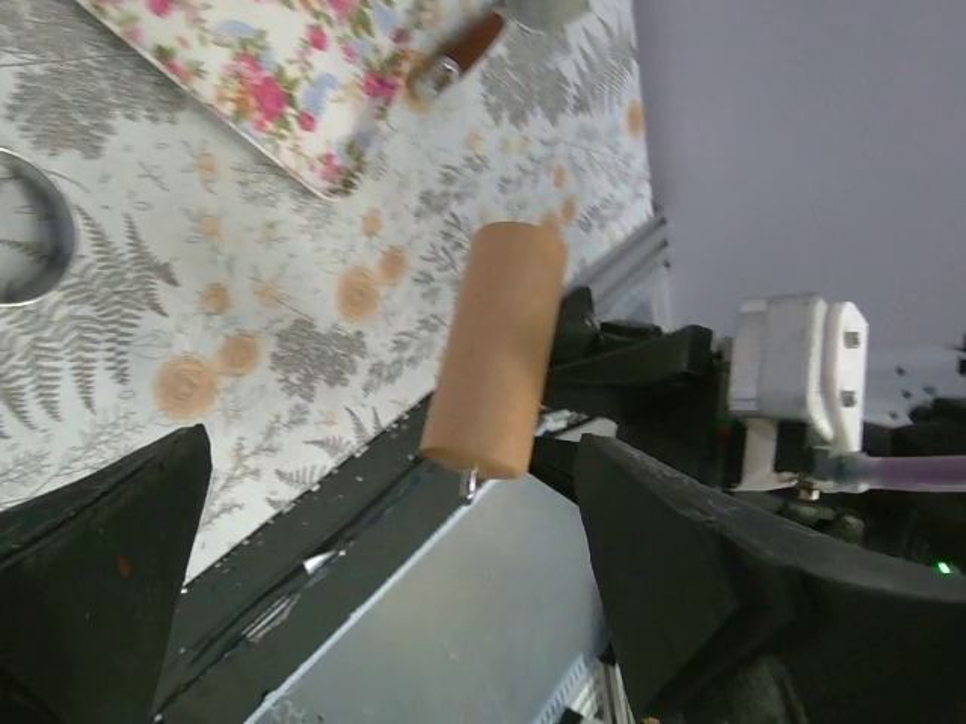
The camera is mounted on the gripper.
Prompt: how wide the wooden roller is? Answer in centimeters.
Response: 3.7cm

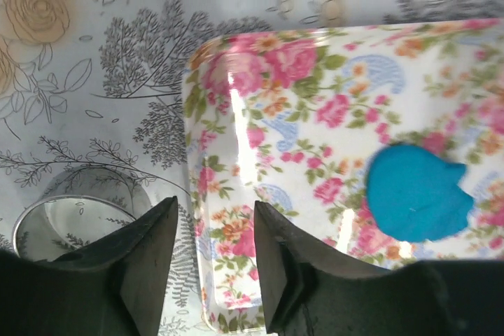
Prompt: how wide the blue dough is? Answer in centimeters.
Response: 7.1cm

